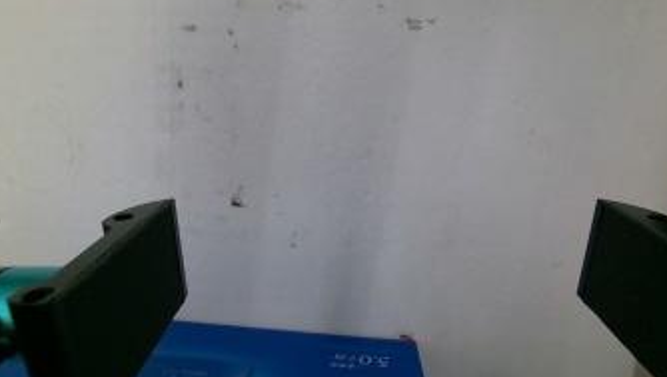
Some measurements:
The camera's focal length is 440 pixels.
Tell me the distance from the viewpoint to the spot at pixel (176,322). Give it in inches. 11.0 in.
From where the camera stands, is the spot at pixel (378,376) or the spot at pixel (148,174) closer? The spot at pixel (378,376).
Tell me the distance from the camera to the spot at pixel (20,96). Give it in inches. 10.5 in.
Checking: how far is the spot at pixel (194,220) from my camera right now in inches? 10.7 in.
Find the distance between the spot at pixel (20,96) and the spot at pixel (176,322). Give it in inches. 6.6 in.
